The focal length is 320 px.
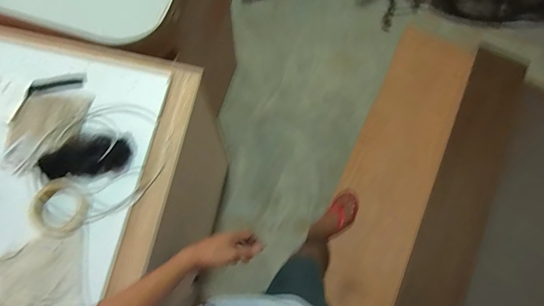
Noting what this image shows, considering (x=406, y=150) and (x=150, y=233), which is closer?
(x=150, y=233)

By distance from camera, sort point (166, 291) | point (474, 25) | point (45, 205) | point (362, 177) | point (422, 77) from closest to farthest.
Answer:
point (166, 291) < point (45, 205) < point (362, 177) < point (422, 77) < point (474, 25)

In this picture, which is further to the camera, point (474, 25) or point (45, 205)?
point (474, 25)

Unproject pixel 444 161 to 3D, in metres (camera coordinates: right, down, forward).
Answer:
(0.860, 0.045, 1.560)

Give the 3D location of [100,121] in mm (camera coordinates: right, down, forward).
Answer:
(-355, -65, 682)

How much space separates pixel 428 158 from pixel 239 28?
117.2 centimetres

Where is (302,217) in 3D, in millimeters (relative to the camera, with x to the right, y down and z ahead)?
(139, 292, 1447)

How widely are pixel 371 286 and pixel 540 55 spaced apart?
1.781 meters

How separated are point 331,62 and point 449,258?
1.118 metres

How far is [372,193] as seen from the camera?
145.8cm

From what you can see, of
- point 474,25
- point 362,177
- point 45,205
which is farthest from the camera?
point 474,25

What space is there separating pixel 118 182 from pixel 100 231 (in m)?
0.098

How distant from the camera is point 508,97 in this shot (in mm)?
1691

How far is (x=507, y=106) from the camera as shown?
1.676 m

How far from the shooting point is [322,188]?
1481 millimetres

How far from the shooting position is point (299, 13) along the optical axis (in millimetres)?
1759

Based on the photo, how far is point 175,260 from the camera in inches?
20.83

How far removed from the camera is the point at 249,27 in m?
1.729

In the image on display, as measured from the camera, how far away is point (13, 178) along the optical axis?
62.6cm

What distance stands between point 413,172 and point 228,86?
100.2 centimetres

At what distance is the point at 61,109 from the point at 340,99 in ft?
4.203

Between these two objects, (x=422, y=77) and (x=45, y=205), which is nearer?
(x=45, y=205)

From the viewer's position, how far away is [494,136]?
156.9 centimetres
